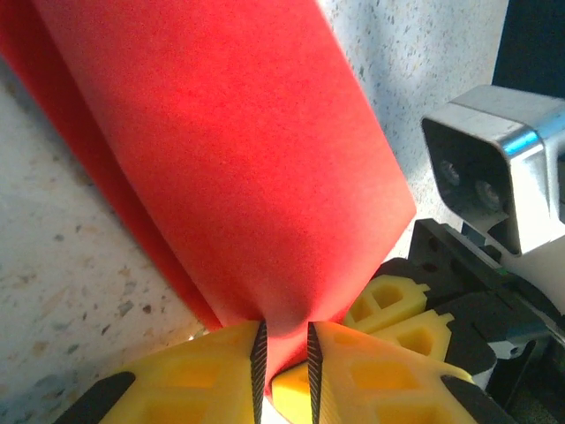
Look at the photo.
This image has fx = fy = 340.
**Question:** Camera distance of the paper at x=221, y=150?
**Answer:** I'd say 7 cm.

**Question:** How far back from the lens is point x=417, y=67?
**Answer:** I'd say 19 cm.

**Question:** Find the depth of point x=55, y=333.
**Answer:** About 6 cm from the camera.

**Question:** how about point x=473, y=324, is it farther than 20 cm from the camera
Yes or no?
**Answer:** No

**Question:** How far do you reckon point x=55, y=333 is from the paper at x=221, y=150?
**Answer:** Roughly 4 cm in a straight line.

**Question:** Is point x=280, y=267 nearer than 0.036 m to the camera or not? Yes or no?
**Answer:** No

